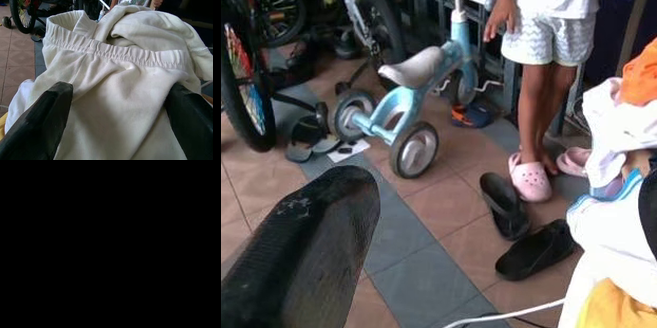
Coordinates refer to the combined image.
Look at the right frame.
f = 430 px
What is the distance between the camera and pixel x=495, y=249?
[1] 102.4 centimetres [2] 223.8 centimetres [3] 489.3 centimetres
1
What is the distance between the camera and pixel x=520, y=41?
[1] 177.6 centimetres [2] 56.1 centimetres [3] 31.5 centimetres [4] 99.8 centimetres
4
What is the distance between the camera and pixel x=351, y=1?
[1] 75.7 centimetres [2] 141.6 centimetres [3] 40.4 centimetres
2
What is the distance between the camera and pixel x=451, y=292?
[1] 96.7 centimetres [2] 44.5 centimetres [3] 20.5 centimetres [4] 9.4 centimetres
1
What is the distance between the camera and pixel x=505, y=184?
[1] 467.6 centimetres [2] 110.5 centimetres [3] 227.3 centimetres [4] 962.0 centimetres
2
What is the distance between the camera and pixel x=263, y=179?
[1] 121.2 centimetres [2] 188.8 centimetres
1
